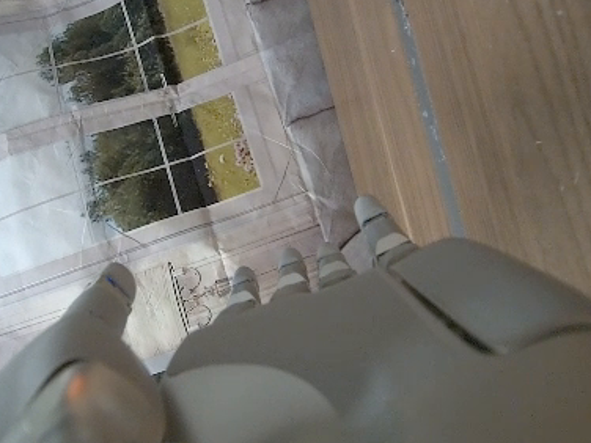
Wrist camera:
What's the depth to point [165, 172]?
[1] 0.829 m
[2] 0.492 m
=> 2
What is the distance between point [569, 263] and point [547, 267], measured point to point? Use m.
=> 0.016 m
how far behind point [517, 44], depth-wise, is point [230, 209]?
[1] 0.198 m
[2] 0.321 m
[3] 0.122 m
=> 2
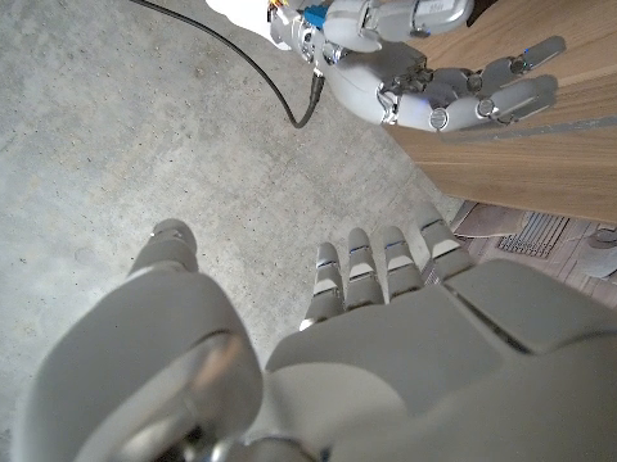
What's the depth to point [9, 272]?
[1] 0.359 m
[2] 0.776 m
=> 2
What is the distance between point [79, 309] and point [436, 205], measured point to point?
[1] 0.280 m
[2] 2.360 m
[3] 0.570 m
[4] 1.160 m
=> 4
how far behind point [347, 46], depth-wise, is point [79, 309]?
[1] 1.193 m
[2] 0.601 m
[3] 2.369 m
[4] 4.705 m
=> 2
